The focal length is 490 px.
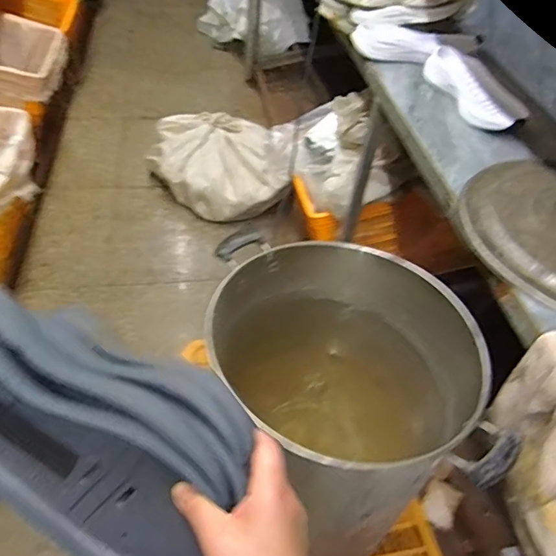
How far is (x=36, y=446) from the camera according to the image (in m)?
0.37

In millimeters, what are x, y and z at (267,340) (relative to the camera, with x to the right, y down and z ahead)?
(-19, 117, 922)

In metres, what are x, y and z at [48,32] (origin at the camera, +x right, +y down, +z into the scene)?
(-1.041, -1.114, 2.234)

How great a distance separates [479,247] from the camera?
0.73m

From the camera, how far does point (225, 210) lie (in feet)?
6.89

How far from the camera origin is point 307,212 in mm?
1516

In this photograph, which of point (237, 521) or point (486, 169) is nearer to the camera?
point (237, 521)

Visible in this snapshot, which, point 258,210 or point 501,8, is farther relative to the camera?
point 258,210

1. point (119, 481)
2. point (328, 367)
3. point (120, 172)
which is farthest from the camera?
point (120, 172)

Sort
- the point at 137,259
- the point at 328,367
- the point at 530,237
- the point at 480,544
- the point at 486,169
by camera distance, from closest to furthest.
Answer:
the point at 530,237 → the point at 486,169 → the point at 328,367 → the point at 480,544 → the point at 137,259

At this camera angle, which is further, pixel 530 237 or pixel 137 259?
pixel 137 259

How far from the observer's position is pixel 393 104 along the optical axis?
3.466 feet

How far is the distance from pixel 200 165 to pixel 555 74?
1.37 metres

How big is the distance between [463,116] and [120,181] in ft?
5.67

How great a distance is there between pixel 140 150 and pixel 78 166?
0.31m

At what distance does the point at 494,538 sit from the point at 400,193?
1.03 m

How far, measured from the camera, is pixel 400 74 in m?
1.16

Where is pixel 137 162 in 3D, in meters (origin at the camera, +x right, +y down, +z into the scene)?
(-0.677, -0.555, 2.360)

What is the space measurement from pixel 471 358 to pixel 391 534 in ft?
1.47

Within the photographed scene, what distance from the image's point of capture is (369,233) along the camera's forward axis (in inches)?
61.89

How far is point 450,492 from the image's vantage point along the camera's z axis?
56.92 inches

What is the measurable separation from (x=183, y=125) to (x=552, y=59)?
149.5cm

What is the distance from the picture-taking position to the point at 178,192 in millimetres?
2190
